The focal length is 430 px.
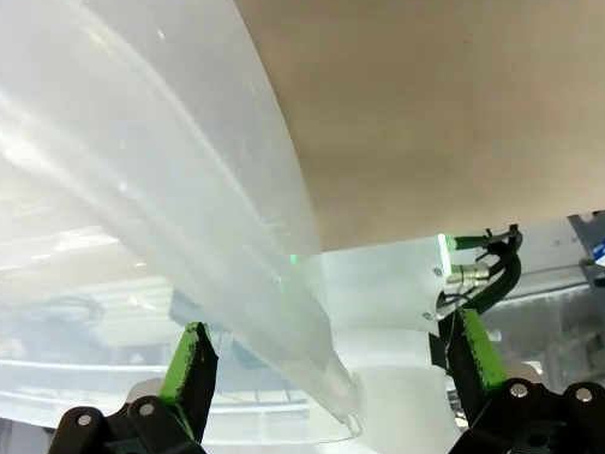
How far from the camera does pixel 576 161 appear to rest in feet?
0.554

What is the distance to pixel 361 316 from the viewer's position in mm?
314

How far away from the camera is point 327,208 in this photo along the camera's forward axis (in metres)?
0.199

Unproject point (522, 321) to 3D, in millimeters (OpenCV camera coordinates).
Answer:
(1324, 572, 2357)

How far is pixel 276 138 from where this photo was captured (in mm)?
154

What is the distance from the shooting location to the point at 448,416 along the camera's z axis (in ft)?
0.915

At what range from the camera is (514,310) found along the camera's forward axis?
94.53 inches

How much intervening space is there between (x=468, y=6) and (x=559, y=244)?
2184 mm

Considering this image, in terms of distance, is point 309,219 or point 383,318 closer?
point 309,219

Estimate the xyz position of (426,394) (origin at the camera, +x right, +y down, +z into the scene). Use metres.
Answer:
(0.086, 0.117, 0.280)

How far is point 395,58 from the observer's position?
13.1cm

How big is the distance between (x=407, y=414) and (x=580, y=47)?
243 millimetres

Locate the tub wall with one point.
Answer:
[277, 245]

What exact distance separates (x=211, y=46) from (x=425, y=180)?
0.106m

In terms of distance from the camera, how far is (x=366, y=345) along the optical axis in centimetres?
30.1

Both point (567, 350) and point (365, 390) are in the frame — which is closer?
point (365, 390)

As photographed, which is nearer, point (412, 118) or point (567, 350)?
point (412, 118)
